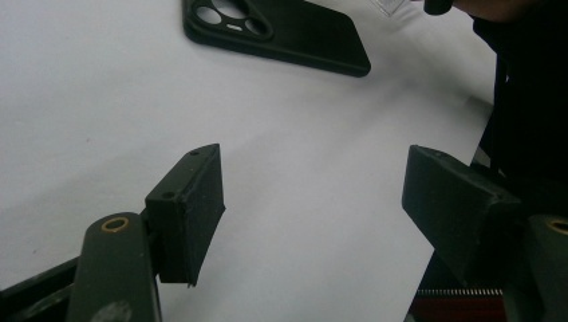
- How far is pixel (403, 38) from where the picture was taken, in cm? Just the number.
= 34.2
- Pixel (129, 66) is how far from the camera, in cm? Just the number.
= 16.9
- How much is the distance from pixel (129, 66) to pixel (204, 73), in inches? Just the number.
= 1.7
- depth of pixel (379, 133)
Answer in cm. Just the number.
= 24.1
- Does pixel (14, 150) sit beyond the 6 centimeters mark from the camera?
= Yes
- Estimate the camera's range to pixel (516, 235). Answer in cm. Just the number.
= 7.3
